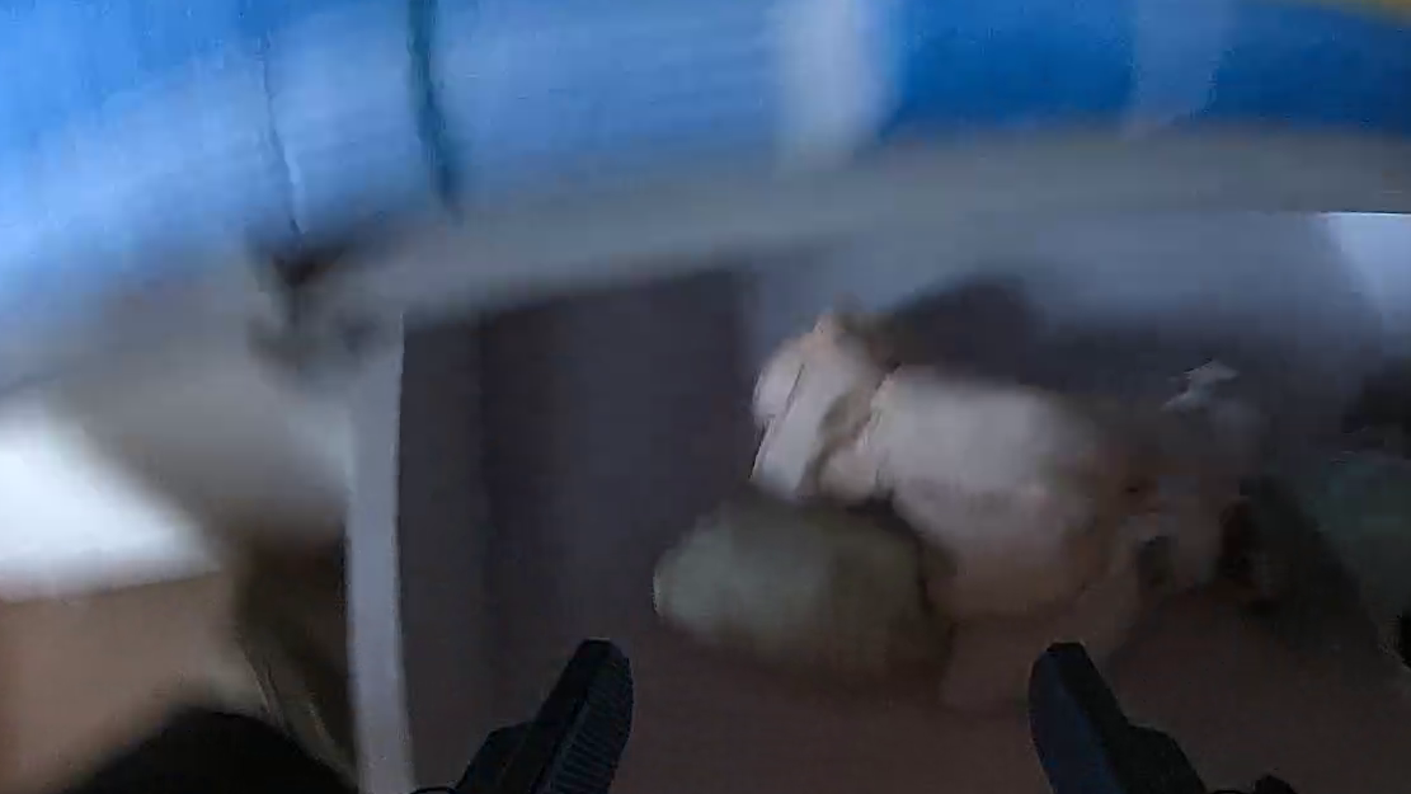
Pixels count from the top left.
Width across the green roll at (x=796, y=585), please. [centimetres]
I'd say 5.8 centimetres.
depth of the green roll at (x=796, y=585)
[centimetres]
It's 24.8 centimetres away.
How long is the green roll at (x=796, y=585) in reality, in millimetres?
Best guess, 97 millimetres.
